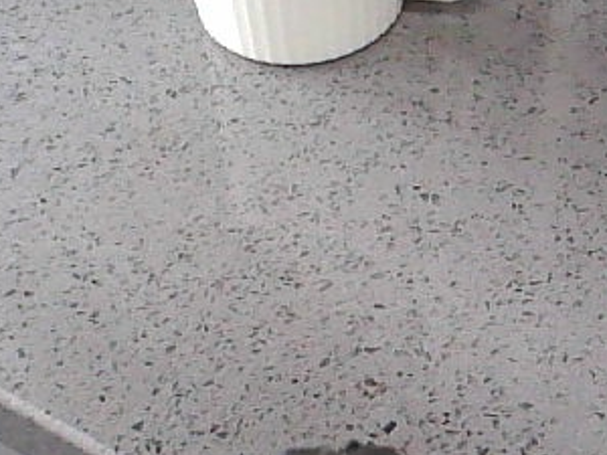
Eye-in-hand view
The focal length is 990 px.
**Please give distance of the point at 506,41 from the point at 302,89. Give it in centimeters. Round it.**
8

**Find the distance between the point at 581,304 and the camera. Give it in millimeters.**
277

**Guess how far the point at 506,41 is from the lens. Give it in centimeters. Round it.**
36

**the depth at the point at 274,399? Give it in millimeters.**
266

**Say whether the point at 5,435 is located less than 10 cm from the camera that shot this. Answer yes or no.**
no

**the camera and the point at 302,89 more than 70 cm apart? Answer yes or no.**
no

